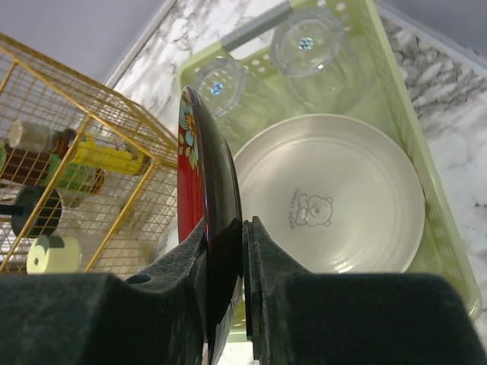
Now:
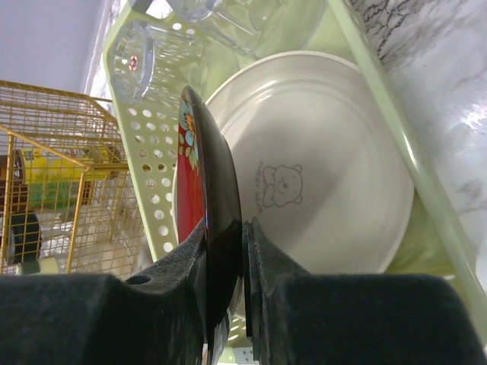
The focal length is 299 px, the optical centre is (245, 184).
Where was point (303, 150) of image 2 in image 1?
[336, 187]
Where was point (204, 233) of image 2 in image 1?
on the gripper
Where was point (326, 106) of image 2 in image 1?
[359, 159]
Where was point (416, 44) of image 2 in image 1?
[428, 135]
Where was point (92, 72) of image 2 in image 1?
[119, 73]
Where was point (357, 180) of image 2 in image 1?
[376, 216]
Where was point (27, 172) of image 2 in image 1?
[79, 150]
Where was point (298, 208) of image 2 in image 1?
[327, 230]
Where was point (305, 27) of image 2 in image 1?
[350, 100]
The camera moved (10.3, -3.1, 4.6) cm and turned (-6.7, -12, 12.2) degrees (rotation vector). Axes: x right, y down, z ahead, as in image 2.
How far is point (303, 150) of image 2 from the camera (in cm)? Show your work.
Same point in image 1: (336, 187)
Lens distortion: small
Corrected for the turn = (336, 187) rotated by (6.7, 12, -12.2) degrees = (406, 122)
Disparity in x = 406 - 303 = 103 px
Pixels from centre = 406 - 245 = 161 px
Depth = (focal length * move right - pixels from centre * move ahead) / disparity = (299 * 10.3 - 161 * 4.6) / 103 = (3079.7 - 740.6) / 103 = 2339.1 / 103 = 22.7 cm
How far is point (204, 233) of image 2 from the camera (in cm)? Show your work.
Same point in image 1: it moves with the camera, so can't triangulate
Depth by eye ~ 11.5 cm
